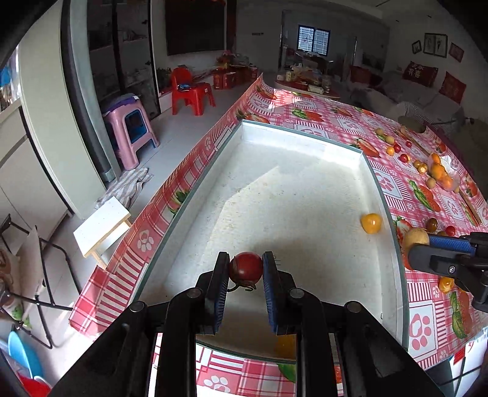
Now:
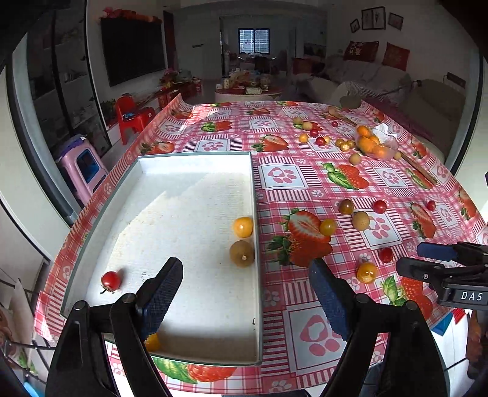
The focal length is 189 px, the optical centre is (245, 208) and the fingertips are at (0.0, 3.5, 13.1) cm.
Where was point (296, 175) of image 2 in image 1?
[392, 185]
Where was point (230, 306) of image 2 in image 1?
[365, 298]
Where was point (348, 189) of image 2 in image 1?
[428, 209]
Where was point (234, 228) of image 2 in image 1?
[362, 222]
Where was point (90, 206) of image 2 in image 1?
[188, 158]
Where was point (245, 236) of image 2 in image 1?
[372, 232]
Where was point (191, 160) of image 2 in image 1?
[302, 140]
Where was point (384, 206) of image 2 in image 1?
[453, 231]
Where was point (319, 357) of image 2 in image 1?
[416, 350]
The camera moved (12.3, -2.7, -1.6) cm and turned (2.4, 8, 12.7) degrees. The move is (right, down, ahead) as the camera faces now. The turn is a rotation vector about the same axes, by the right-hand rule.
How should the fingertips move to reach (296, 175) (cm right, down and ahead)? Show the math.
Same point in image 1: (392, 185)
Lens distortion: too large to triangulate
Depth by eye ≈ 31.1 cm
Right of the camera ≈ 8.6 cm
Down from the camera ≈ -5.6 cm
Offset = (right, down, depth) - fingertips = (8.6, -5.6, 31.1) - (0.0, 3.5, 13.1) = (8.6, -9.1, 18.0) cm
Is that point where the fingertips would close? no
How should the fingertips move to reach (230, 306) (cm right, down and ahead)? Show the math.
Same point in image 1: (365, 298)
Lens distortion: too large to triangulate
Depth by eye ≈ 16.3 cm
Right of the camera ≈ -1.5 cm
Down from the camera ≈ 9.3 cm
Offset = (right, down, depth) - fingertips = (-1.5, 9.3, 16.3) - (0.0, 3.5, 13.1) = (-1.5, 5.8, 3.2) cm
Is that point where the fingertips would close? no
